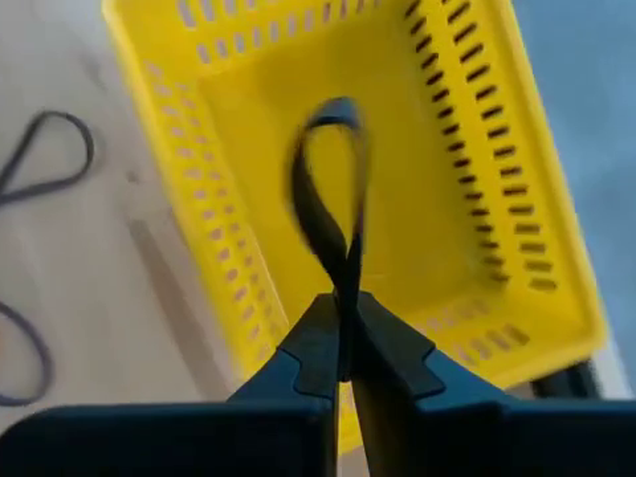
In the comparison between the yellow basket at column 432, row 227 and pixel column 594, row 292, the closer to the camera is pixel column 594, row 292.
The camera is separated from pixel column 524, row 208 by 0.152 m.
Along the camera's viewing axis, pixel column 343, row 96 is 0.179 m out.
